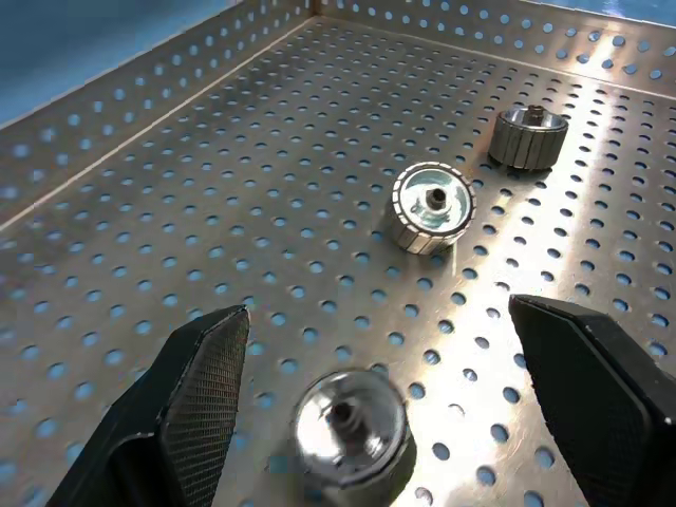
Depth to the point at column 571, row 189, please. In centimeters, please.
24.3 centimeters
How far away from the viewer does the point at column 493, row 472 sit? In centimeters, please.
15.4 centimeters
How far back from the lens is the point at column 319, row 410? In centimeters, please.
14.0 centimeters
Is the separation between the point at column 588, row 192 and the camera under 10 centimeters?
no
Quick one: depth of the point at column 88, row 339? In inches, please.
7.3 inches
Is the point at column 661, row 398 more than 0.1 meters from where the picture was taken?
no
